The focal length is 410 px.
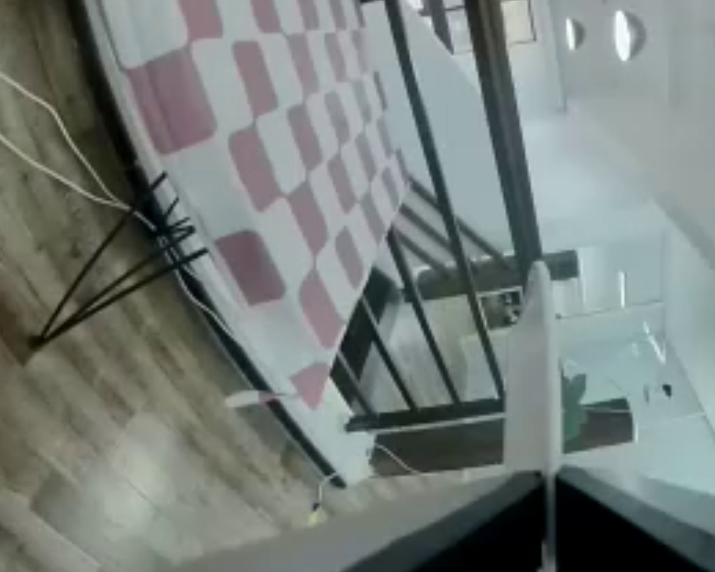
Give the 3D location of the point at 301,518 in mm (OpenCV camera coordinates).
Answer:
(-277, 931, 1661)

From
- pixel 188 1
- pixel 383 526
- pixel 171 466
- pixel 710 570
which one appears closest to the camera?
pixel 710 570

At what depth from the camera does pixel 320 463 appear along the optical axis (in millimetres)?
1813

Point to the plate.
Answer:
(537, 358)

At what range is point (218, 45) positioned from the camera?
17.69 inches

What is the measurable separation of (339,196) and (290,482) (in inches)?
53.61

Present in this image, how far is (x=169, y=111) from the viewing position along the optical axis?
422mm

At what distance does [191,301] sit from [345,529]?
4.828ft

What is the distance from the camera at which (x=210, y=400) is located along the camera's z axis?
4.720 feet

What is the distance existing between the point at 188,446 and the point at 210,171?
3.680ft

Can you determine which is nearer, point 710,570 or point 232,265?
point 710,570

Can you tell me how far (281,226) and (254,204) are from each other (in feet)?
0.168

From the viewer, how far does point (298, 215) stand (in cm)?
56.5

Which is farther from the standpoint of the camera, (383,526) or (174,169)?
(174,169)

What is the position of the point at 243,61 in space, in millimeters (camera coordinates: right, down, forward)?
(-150, -261, 490)

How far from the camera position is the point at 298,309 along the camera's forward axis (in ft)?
1.751

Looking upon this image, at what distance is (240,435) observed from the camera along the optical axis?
1.513m

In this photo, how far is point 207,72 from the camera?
17.03 inches
